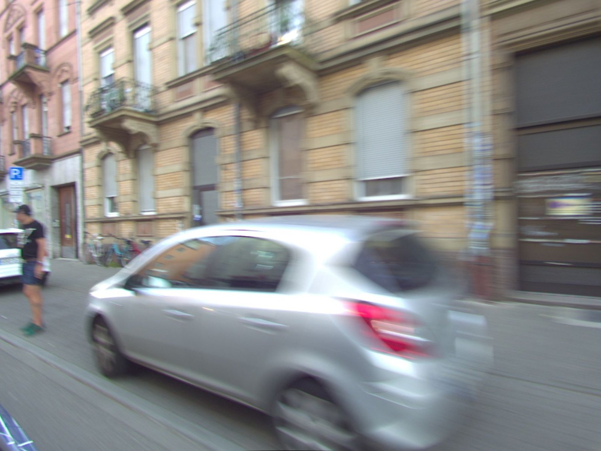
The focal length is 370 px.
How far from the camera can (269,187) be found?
864 cm

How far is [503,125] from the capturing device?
19.0 ft

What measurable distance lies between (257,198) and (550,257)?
5745mm

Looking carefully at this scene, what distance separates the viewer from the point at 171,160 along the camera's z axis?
1068cm

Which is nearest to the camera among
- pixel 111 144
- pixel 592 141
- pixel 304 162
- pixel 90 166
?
pixel 592 141

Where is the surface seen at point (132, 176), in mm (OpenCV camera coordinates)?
(-5375, -1524, 11842)

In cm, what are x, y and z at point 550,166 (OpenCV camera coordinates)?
(368, -84, 562)

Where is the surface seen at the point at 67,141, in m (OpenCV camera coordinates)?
(-9.21, -3.21, 14.58)

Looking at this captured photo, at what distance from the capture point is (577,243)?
5.45 meters

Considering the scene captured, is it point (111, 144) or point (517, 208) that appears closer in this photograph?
point (517, 208)

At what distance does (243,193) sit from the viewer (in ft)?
29.5

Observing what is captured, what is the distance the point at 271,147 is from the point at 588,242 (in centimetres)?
609

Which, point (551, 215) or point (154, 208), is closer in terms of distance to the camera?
point (551, 215)

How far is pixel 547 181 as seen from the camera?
18.5ft

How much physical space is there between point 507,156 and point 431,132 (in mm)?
1248

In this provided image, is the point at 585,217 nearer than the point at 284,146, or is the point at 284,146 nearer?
the point at 585,217

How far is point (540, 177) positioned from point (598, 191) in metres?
0.71

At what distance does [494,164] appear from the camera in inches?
231

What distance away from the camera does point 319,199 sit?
776cm

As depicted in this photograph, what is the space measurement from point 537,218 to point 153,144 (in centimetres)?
965

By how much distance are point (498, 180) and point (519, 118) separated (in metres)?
0.97

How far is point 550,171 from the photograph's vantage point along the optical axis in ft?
18.5

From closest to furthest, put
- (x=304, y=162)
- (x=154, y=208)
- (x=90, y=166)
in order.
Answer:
1. (x=304, y=162)
2. (x=154, y=208)
3. (x=90, y=166)
